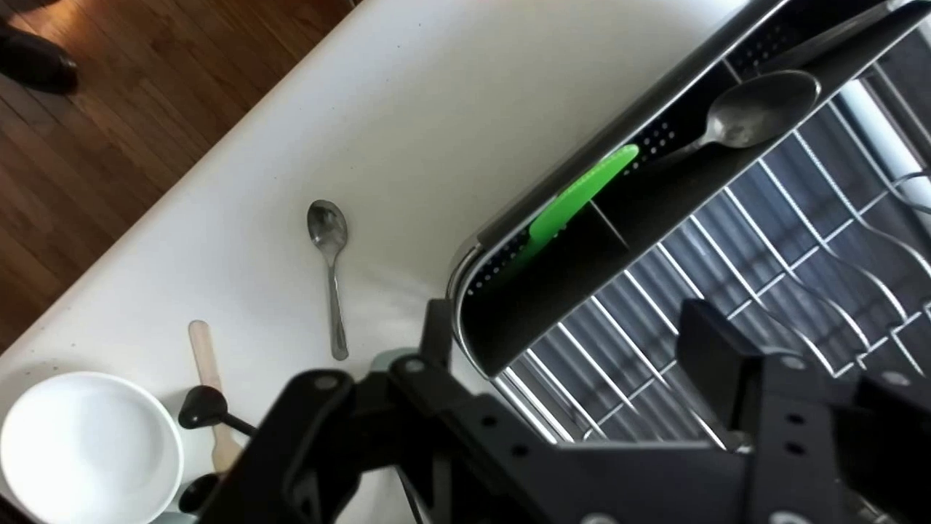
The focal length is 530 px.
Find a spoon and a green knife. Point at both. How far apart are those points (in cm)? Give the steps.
Spoon: pixel (760, 108), depth ≈ 26.8 cm
Green knife: pixel (582, 195), depth ≈ 27.6 cm
Offset across the image ≈ 9.7 cm
Depth offset = 27.6 - 26.8 = 0.8 cm
Distance = sqrt(offset across the image^2 + depth offset^2) = sqrt(9.7^2 + 0.8^2) = 9.7 cm
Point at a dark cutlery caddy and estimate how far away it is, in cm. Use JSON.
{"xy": [537, 314], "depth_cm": 30.2}
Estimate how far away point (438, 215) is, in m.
0.425
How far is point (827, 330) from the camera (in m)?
0.398
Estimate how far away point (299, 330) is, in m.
0.435
